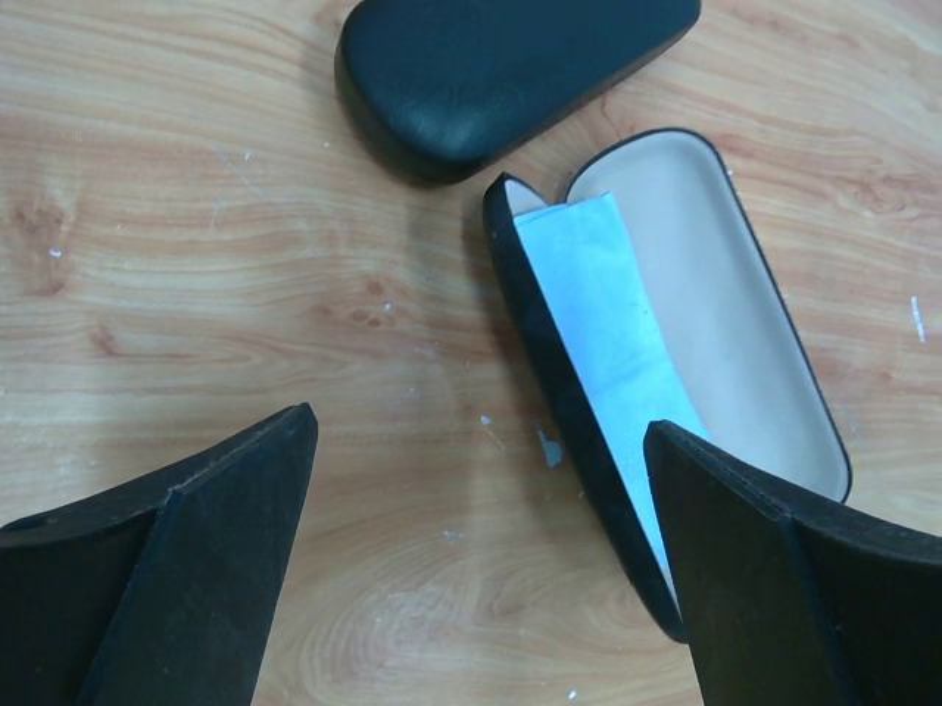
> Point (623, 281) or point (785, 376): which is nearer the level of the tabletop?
Point (623, 281).
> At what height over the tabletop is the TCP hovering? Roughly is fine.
5 centimetres.
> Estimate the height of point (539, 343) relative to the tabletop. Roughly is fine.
4 centimetres.
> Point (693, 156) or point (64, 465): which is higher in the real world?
Point (693, 156).
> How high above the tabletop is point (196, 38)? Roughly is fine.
0 centimetres.
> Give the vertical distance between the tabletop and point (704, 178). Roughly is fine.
4 centimetres.
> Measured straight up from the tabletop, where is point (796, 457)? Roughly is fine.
4 centimetres.
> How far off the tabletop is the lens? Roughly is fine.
18 centimetres.
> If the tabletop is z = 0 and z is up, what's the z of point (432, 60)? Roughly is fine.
3 centimetres.
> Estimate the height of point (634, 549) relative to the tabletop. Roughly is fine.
4 centimetres.
